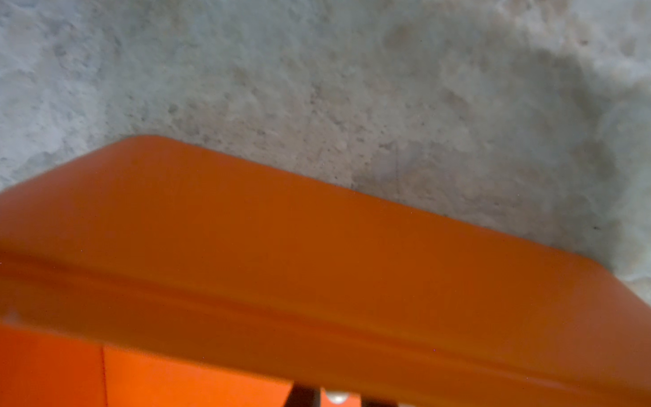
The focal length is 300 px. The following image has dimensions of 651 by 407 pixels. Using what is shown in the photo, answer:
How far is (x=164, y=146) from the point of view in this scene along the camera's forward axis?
0.275 feet

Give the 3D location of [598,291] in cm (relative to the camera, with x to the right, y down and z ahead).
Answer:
(7.7, 2.3, 8.1)

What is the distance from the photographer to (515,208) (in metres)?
0.094

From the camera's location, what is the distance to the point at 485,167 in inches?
3.49

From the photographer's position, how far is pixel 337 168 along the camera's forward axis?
0.091m

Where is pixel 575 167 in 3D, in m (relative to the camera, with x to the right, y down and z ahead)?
(0.076, -0.010, 0.087)

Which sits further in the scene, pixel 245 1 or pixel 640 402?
pixel 245 1

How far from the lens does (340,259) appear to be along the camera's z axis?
6.2cm

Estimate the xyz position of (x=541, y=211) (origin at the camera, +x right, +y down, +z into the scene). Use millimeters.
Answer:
(70, 3, 94)

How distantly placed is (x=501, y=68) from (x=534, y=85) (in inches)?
0.42

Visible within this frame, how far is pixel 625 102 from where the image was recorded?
7.9cm

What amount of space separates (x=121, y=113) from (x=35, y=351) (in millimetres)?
66

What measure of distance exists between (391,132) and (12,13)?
101mm

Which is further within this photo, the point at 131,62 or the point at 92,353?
the point at 92,353

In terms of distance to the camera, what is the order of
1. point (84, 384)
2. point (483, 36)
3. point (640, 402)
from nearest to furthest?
point (640, 402), point (483, 36), point (84, 384)

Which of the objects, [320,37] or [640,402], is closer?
[640,402]

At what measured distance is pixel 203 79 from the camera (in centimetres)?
8.2

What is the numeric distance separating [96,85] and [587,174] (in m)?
0.144

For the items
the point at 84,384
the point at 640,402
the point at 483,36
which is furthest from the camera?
the point at 84,384

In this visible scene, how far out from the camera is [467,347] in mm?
51

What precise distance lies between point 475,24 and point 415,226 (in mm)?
51

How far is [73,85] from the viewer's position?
8.5 cm
